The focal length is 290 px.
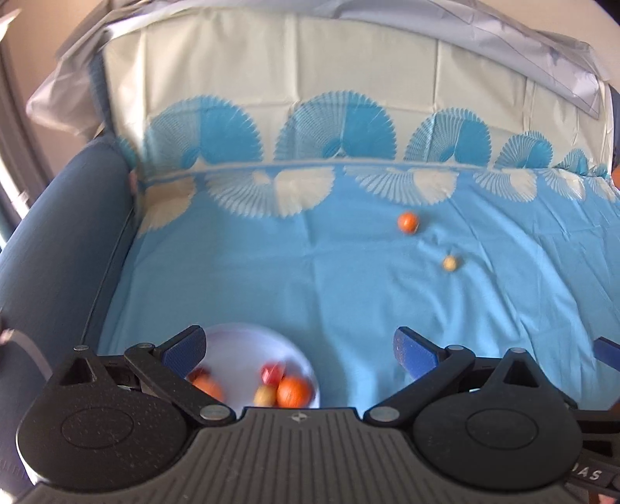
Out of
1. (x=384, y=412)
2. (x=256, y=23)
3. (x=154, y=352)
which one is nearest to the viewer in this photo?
(x=384, y=412)

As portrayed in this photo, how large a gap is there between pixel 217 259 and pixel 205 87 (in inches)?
13.49

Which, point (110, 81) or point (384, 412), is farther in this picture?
point (110, 81)

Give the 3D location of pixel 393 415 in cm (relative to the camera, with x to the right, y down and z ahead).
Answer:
(2.2, 3.7, 5.9)

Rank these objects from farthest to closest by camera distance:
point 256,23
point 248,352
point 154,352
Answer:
point 256,23 > point 248,352 > point 154,352

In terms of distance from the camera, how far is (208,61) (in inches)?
17.44

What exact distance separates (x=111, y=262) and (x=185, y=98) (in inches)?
13.50

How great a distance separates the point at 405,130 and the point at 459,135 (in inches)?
6.13

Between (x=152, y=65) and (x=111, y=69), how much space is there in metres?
0.103

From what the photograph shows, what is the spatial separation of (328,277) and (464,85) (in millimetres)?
562

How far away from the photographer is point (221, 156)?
565 mm

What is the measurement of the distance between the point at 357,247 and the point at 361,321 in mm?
136

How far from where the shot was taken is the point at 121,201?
47.8 cm

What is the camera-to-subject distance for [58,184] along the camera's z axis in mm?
382

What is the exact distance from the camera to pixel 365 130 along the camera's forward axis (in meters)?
0.573

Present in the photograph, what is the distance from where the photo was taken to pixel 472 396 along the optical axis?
0.060 meters

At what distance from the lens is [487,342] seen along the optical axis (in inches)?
13.30

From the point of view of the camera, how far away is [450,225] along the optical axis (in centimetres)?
49.7

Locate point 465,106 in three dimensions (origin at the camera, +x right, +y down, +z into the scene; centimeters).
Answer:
(39.4, -36.9, 54.3)

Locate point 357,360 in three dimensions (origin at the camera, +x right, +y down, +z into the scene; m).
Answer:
(0.070, 0.126, 0.341)

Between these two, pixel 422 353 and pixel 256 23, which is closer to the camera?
pixel 422 353

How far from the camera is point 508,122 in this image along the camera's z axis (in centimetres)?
56.3
